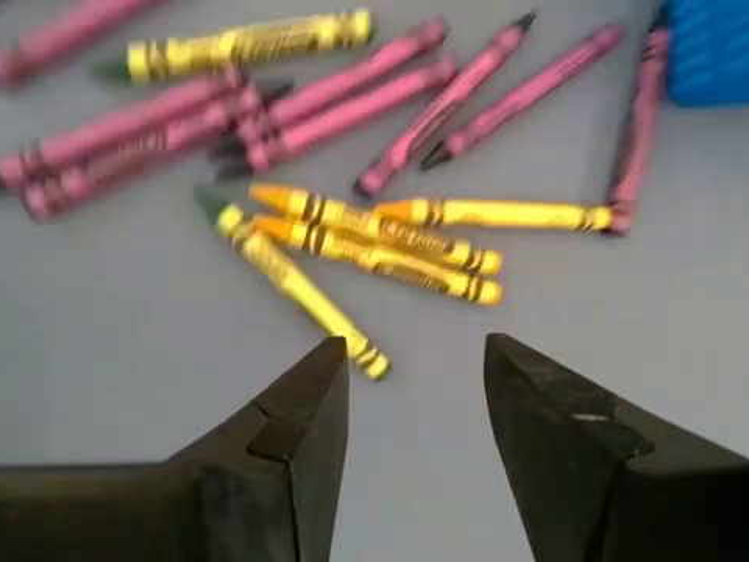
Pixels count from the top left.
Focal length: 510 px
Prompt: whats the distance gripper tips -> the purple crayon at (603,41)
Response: 154 mm.

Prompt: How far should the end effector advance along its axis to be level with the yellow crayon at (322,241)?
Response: 73 mm.

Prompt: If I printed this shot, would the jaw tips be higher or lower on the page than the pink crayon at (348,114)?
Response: Lower.

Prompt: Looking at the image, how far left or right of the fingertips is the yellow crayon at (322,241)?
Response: Left: 25 mm.

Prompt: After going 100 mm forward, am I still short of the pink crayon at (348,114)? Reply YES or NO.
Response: NO.

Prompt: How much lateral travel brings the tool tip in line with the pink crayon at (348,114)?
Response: Left: 16 mm.

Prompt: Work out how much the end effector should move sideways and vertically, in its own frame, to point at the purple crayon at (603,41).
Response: Right: 78 mm and up: 72 mm.

